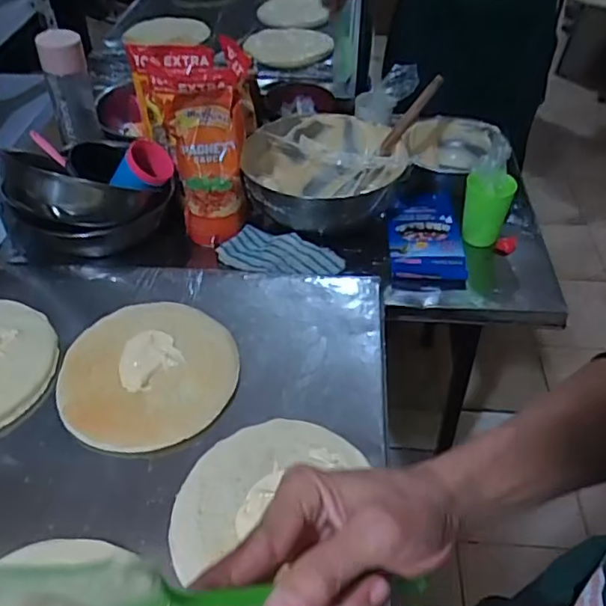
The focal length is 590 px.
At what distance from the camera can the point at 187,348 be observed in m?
0.70

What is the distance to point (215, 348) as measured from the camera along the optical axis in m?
0.71

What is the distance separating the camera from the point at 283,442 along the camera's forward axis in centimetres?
61.2

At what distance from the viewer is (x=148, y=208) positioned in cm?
86.9

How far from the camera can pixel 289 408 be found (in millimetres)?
656

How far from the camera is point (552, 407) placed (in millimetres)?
339

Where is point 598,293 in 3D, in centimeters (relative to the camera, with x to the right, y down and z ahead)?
(99.2, -3.1, 197.6)

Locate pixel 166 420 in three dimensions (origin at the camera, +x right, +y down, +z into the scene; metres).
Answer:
(-0.149, 0.128, 0.642)

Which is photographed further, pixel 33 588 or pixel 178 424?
pixel 178 424

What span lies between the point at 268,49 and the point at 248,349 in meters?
0.89

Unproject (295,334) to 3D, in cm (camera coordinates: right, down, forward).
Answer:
(-0.9, 3.9, 73.1)

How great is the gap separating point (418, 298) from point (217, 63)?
2.417ft

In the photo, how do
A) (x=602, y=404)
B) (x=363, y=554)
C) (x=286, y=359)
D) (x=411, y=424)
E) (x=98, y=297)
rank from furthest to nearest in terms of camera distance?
1. (x=411, y=424)
2. (x=98, y=297)
3. (x=286, y=359)
4. (x=602, y=404)
5. (x=363, y=554)

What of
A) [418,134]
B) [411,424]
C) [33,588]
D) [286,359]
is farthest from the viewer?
[411,424]

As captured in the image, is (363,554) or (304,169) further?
(304,169)

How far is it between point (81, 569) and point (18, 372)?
0.59m

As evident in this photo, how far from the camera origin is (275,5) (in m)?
1.56

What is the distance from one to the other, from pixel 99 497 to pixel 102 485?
0.048 feet

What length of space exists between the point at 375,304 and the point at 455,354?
39.5 cm

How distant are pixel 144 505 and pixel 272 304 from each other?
0.971ft

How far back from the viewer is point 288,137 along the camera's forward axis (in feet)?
3.49

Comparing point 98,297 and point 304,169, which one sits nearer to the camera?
point 98,297

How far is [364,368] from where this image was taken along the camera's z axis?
69.7 centimetres
